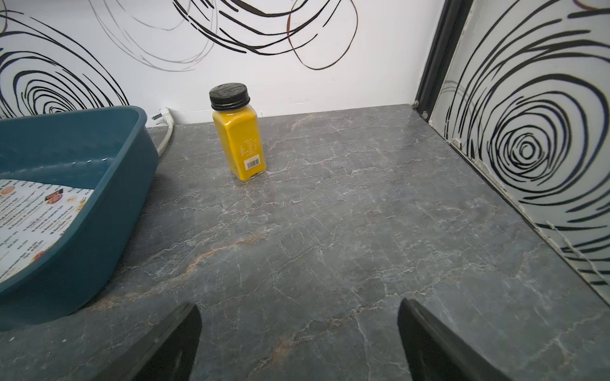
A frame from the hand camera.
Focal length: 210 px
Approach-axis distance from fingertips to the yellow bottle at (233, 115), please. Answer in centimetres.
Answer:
18.2 centimetres
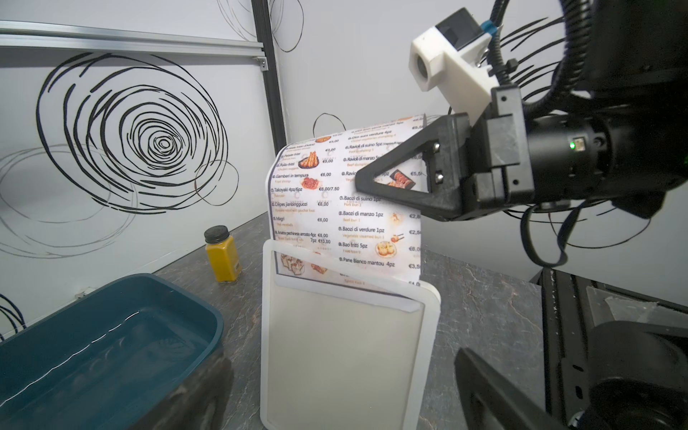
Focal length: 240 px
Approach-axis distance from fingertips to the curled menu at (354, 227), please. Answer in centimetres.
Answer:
10.8 centimetres
